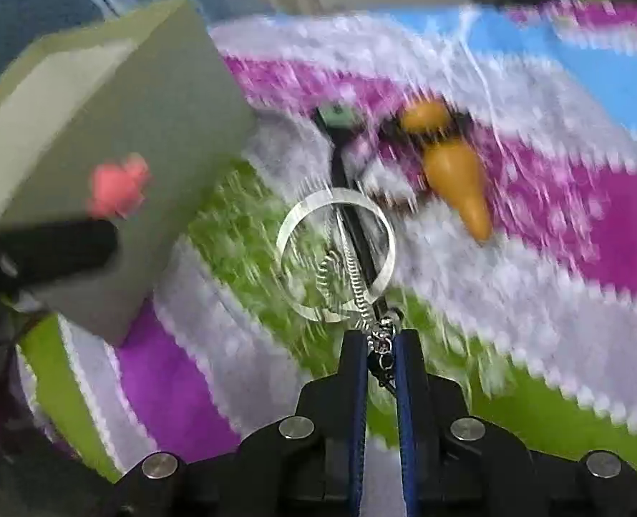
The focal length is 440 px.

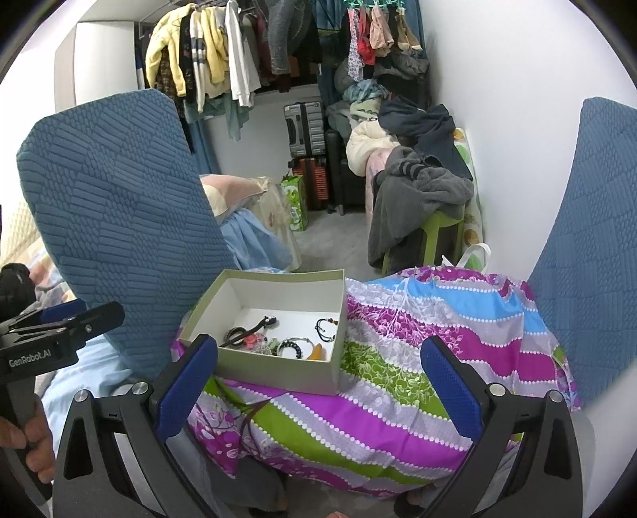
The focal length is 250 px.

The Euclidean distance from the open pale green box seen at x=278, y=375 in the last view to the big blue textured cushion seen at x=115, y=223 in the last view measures 0.335m.
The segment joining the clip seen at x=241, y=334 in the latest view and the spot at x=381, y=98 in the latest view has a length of 1.533m.
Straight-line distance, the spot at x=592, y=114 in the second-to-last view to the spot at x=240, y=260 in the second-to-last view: 0.203m.
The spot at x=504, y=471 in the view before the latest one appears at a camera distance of 0.065m.
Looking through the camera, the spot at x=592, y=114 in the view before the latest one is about 0.190m away.
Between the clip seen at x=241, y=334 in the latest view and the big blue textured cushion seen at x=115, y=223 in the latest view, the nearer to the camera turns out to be the big blue textured cushion.
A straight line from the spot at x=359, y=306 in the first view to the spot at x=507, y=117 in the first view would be 0.141m long.
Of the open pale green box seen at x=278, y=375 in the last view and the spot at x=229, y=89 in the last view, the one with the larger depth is the spot at x=229, y=89 in the last view.
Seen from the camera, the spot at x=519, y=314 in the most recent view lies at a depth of 0.333m.
